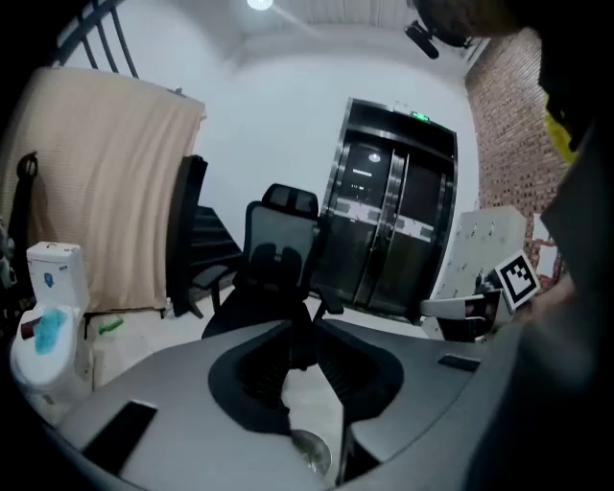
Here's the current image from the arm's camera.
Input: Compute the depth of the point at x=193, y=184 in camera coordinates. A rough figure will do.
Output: 0.8 m.
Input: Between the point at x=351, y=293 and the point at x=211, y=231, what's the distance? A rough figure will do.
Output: 2.4 m.
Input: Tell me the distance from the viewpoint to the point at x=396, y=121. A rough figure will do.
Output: 1.7 m.
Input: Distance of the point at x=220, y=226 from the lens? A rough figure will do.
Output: 2.2 m.
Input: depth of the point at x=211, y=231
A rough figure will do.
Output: 1.9 m.
